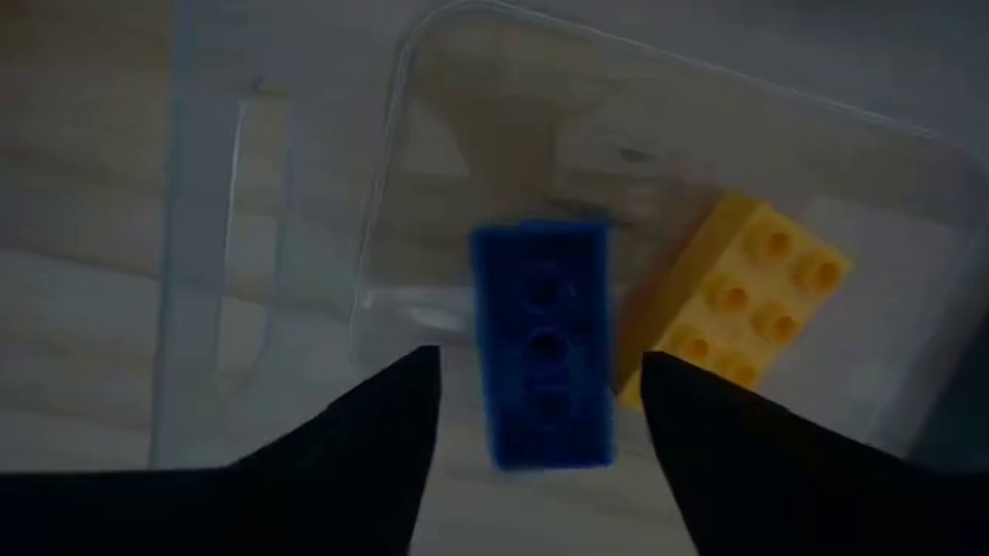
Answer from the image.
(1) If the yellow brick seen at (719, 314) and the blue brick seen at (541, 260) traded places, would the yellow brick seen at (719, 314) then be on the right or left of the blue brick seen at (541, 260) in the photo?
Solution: left
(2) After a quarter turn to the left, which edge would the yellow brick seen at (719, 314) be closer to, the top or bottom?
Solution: top
